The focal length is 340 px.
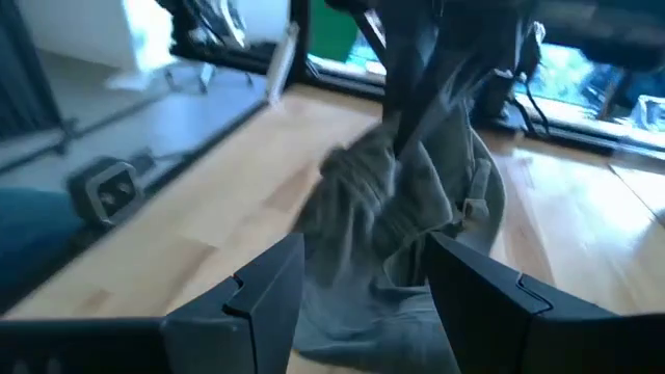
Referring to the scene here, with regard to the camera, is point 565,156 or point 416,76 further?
point 565,156

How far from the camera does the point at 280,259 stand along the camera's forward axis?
8.2cm

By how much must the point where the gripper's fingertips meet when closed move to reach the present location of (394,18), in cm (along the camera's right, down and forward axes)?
(1.4, -9.7, 4.4)

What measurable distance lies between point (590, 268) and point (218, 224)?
0.38 m

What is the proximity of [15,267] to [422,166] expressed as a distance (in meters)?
0.31

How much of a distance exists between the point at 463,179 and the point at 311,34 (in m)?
0.52

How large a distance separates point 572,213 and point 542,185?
59mm

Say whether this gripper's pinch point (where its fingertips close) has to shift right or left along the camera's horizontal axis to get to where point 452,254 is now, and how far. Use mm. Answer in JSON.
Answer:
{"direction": "right", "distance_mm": 19}

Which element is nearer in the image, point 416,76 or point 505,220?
point 416,76

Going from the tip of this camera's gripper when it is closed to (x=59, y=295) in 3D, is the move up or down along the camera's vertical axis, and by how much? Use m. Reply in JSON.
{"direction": "down", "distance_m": 0.058}

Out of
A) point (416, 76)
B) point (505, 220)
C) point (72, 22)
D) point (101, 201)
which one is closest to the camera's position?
point (416, 76)

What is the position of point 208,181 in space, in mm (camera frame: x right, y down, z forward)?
(-147, -10, 373)

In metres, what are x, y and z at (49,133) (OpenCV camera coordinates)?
(-1.699, -0.332, 1.946)

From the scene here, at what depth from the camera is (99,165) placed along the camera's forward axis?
0.932 feet

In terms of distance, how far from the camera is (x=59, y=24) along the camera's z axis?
8.306 ft

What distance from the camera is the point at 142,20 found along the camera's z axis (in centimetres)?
256.8

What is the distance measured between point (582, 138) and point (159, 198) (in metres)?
0.64

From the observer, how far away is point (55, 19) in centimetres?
251.2

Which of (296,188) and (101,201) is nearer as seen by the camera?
(101,201)

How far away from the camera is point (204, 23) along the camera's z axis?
2.168 feet

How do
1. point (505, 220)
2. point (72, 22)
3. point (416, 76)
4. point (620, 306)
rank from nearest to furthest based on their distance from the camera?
point (416, 76)
point (620, 306)
point (505, 220)
point (72, 22)

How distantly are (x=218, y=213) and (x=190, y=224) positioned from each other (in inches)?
1.12

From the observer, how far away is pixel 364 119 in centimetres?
55.5

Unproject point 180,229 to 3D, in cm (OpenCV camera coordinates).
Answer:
(-14.8, 3.6, 31.1)

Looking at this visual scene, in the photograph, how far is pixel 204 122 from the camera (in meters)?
0.48

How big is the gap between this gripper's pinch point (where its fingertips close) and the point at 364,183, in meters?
0.06

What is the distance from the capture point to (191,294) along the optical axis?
0.850 ft
